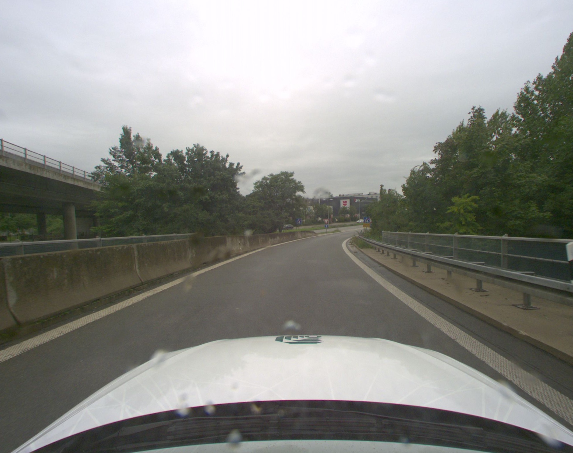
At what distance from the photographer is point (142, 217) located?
17.6 metres

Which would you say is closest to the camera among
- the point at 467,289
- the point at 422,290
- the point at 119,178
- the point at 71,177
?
the point at 467,289

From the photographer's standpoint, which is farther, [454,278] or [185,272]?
[185,272]

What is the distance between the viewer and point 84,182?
30.1 meters

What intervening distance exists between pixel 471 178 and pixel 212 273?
40.9ft

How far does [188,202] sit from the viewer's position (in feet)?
57.2

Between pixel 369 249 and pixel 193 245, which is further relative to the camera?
pixel 369 249

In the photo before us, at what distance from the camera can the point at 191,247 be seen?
10.4 metres

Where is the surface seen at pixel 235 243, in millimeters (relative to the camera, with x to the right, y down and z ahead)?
(-2791, 919, 15594)

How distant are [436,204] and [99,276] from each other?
14828 millimetres

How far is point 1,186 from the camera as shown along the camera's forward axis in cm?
2378

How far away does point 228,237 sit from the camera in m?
14.6

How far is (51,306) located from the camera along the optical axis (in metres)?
4.67

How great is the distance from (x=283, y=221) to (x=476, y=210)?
2302cm

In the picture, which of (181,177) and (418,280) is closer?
(418,280)

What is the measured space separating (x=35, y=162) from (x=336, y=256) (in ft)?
89.2

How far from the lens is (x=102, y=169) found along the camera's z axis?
2041 centimetres

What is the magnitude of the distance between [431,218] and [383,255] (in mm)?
3670

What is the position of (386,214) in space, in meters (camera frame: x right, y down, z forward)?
(8.62, -0.98, 24.04)

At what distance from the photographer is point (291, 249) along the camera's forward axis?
19.1 meters

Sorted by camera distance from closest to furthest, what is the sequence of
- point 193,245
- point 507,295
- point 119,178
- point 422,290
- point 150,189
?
point 507,295, point 422,290, point 193,245, point 150,189, point 119,178

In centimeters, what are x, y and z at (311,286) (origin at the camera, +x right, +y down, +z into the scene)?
(66, 155, 743)

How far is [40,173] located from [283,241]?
811 inches
